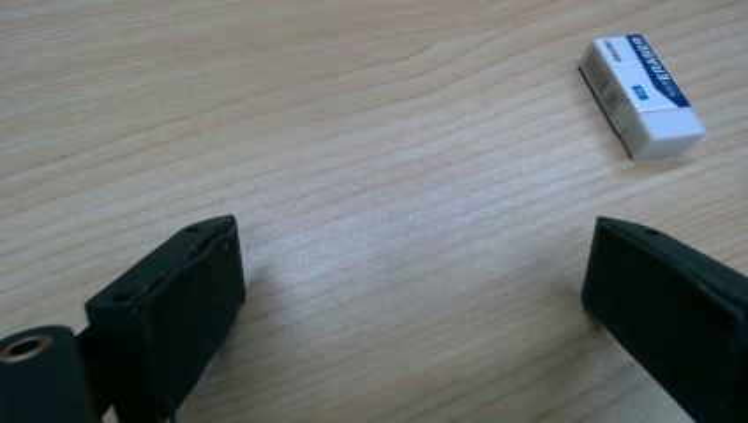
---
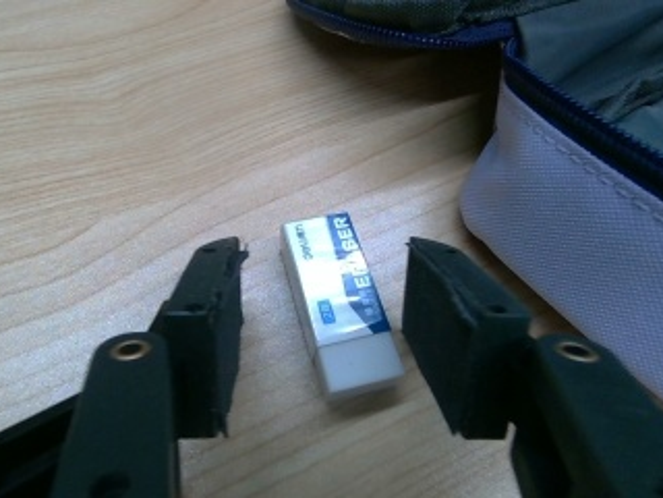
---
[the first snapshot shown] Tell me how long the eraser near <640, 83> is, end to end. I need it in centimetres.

4.4 cm

